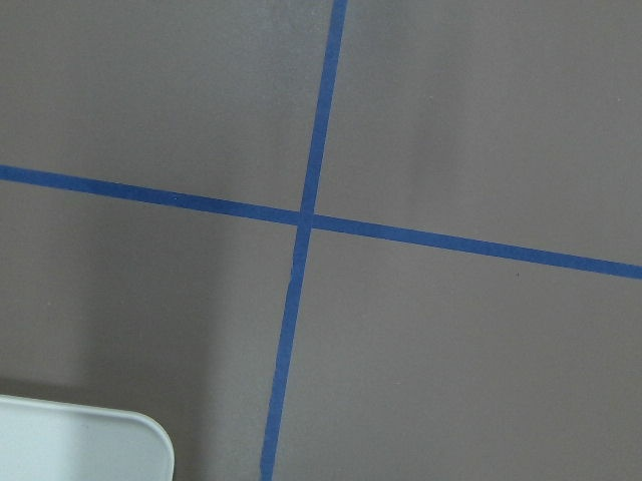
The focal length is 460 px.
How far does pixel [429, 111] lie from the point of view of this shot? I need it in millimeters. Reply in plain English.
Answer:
345 mm.
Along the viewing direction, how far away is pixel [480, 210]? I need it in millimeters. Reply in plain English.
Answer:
It's roughly 349 mm from the lens.
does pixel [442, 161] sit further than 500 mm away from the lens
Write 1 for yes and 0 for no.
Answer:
0
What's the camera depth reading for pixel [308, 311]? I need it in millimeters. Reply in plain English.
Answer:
The camera is 339 mm from pixel [308, 311].
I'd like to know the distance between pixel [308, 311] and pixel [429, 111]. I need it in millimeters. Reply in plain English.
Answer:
Roughly 173 mm in a straight line.
